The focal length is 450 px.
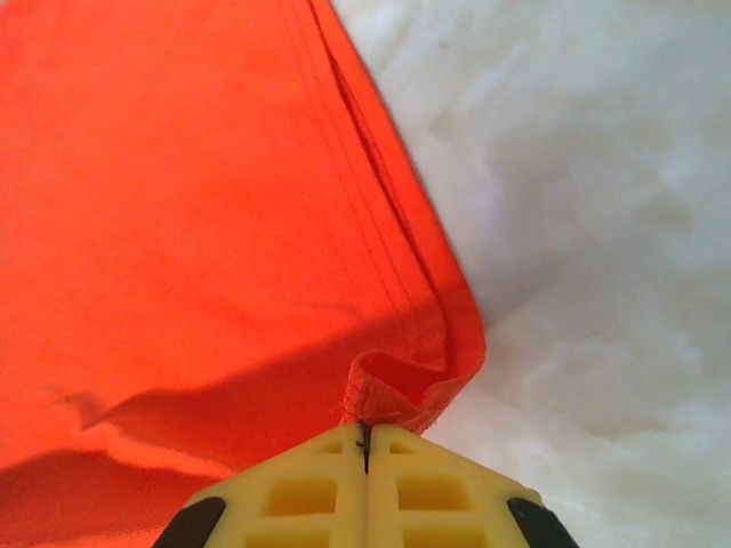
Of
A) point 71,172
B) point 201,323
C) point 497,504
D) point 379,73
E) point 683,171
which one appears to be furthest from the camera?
point 71,172

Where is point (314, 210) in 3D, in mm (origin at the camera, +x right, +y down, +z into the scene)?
(-21, -29, 188)

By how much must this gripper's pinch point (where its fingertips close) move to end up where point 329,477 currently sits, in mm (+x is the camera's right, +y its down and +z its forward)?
(-6, -4, -23)

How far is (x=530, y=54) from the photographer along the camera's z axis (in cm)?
15.2

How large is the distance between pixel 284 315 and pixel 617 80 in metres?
0.144

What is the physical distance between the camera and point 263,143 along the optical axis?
0.205 m

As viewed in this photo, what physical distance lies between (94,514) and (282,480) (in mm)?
199

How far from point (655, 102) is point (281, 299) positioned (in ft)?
0.483

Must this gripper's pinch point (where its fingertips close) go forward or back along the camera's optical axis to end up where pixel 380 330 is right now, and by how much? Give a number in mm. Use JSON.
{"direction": "forward", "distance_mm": 74}

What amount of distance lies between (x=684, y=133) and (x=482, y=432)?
10.9 centimetres

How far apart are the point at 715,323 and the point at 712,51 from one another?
0.077 m

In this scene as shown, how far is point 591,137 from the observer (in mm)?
140

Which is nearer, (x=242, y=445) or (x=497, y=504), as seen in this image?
(x=497, y=504)

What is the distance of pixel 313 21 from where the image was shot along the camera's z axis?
0.649ft

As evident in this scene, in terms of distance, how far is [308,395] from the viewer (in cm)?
17.6

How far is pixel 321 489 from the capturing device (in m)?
0.071

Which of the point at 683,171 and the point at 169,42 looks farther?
the point at 169,42

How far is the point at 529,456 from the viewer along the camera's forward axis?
0.141 metres

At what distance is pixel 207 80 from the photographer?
22.3 centimetres

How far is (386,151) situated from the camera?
17.5 cm

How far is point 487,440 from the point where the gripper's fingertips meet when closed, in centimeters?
6.9

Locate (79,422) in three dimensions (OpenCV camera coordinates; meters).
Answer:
(-0.145, 0.073, 0.225)

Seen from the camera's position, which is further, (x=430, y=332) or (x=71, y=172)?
(x=71, y=172)

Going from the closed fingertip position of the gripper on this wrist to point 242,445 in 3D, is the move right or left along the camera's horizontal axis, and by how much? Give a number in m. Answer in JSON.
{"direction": "left", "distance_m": 0.052}

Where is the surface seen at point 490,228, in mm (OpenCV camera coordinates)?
(43, -17, 154)

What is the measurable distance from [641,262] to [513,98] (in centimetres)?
6.9

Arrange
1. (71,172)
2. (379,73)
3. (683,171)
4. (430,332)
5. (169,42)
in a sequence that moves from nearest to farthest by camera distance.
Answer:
(683,171) < (430,332) < (379,73) < (169,42) < (71,172)
